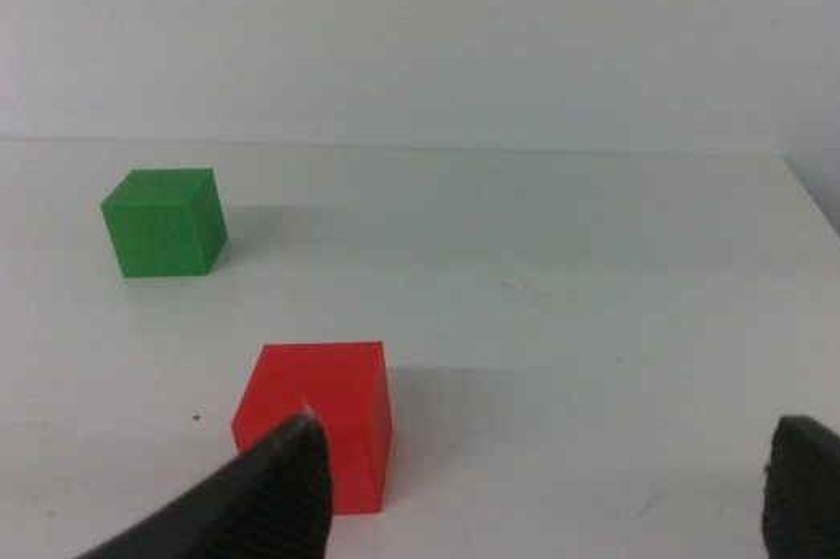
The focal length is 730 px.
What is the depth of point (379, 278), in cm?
44.4
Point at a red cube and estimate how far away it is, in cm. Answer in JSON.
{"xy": [347, 386], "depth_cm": 28.6}
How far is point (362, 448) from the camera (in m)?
0.276
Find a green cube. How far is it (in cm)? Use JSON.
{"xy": [163, 222], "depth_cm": 42.7}
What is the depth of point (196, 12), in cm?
58.8
